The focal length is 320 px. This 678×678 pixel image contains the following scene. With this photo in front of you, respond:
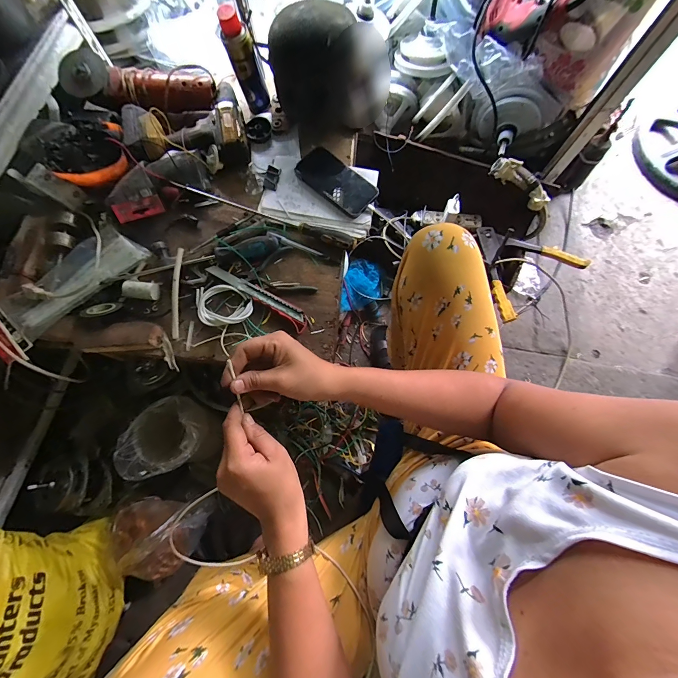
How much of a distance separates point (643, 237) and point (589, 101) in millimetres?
581

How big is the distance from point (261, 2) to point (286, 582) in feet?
4.263

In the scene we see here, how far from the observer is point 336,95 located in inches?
23.94

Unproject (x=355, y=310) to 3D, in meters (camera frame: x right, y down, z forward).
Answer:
(0.044, -0.078, 0.875)

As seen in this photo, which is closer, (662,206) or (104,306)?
(104,306)

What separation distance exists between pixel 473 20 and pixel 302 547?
3.197ft

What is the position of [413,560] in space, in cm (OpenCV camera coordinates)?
(6.6, 19.8, 28.4)

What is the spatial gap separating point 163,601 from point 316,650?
0.639 m

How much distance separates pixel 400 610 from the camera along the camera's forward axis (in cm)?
25.7

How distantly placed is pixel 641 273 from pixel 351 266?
34.27 inches

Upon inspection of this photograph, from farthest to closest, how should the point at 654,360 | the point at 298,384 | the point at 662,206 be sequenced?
the point at 662,206 → the point at 654,360 → the point at 298,384

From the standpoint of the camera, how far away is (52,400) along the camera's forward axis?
2.536ft

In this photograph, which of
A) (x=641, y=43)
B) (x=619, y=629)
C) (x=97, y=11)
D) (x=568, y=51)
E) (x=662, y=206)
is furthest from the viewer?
(x=662, y=206)

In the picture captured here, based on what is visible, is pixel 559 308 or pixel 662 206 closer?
pixel 559 308

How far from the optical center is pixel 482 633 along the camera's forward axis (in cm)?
20.9

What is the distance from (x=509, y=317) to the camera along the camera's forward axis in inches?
29.53

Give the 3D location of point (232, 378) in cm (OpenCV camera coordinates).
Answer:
(-11.1, 4.2, 33.1)

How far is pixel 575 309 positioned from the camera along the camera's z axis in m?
0.903

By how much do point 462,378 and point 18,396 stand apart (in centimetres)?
93.2

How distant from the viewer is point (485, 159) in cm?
75.9

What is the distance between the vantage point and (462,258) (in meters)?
0.452

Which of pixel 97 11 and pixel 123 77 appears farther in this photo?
pixel 97 11

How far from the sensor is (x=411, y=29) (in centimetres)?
71.8
